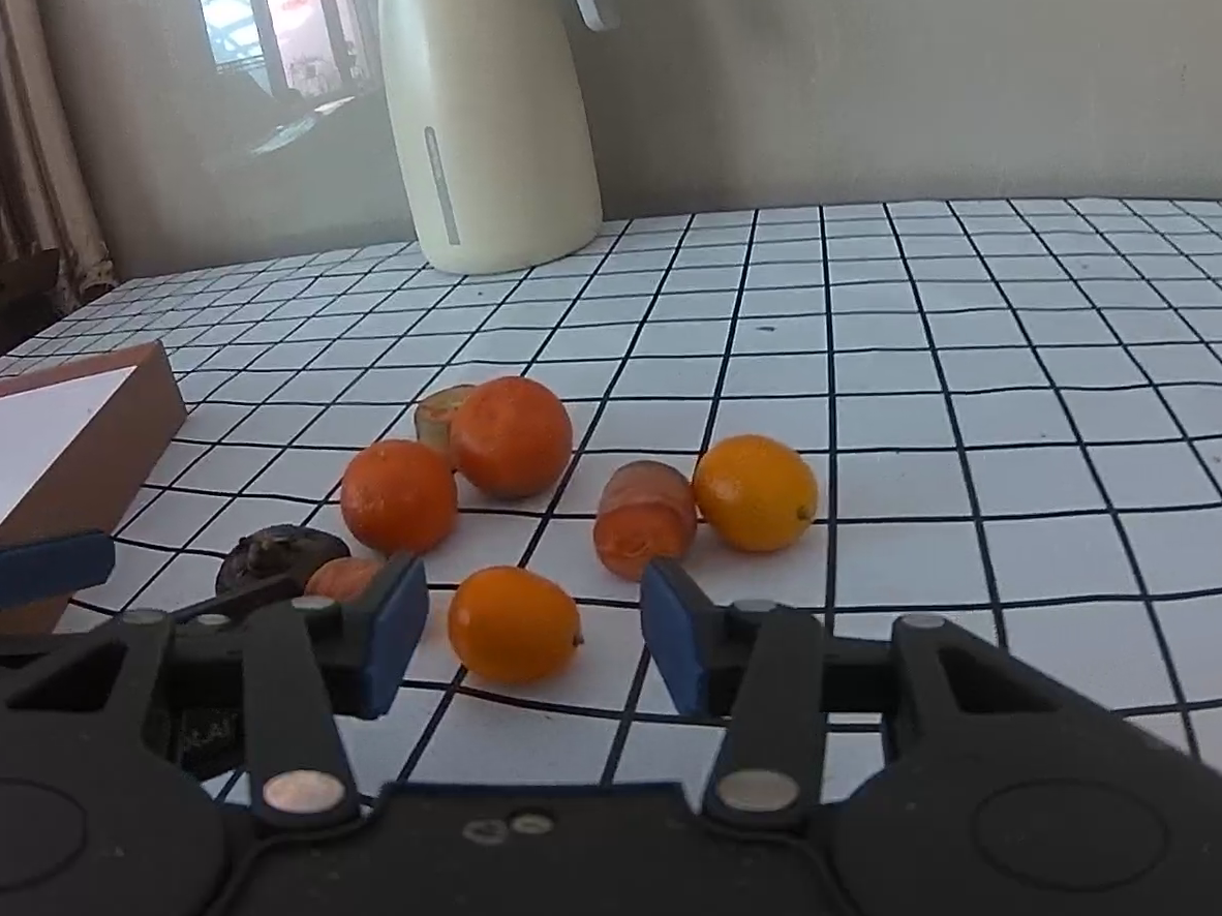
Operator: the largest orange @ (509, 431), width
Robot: 1.7 in
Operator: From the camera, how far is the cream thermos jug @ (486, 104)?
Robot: 18.1 in
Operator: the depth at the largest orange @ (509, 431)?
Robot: 10.1 in
